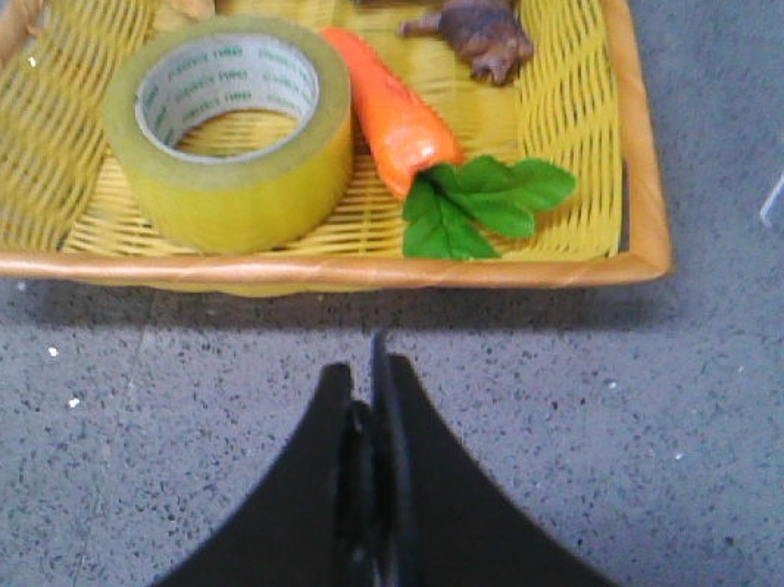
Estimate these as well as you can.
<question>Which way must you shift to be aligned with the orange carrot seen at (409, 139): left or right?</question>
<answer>Right.</answer>
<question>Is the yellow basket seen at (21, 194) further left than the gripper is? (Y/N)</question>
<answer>Y.</answer>
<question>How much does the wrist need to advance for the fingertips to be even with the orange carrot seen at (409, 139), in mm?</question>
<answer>216 mm.</answer>
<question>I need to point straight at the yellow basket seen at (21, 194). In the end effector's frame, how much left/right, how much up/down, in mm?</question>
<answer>Left by 149 mm / down by 31 mm.</answer>
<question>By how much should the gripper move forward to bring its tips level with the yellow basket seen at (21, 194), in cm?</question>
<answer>20.2 cm.</answer>
